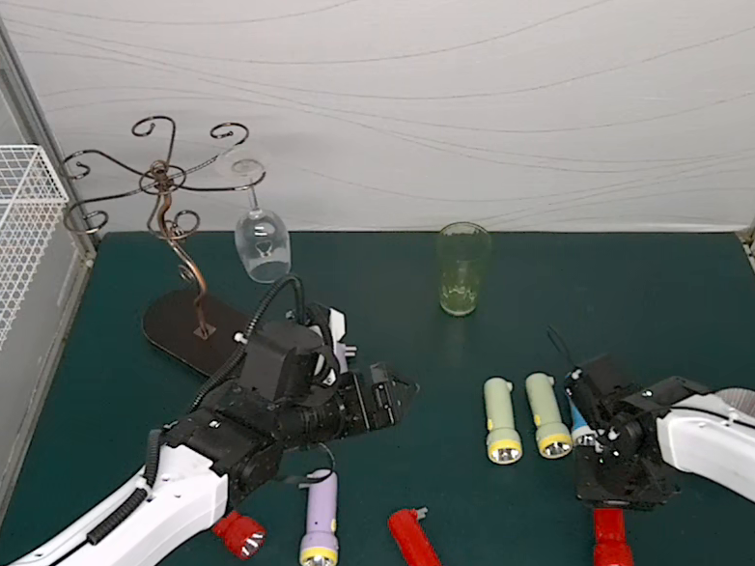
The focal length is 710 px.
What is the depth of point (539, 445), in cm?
95.7
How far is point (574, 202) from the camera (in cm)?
122.2
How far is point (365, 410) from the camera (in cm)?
71.5
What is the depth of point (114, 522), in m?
0.489
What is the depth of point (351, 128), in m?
1.115
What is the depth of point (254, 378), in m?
0.625
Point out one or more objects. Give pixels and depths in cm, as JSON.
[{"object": "metal wine glass rack", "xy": [161, 181], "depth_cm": 85.9}, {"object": "green glass tumbler", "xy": [463, 248], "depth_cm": 107.0}, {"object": "clear wine glass", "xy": [265, 237], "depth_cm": 91.5}]
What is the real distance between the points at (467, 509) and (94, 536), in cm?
53.6
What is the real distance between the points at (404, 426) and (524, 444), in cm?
29.6
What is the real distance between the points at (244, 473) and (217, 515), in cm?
4.0
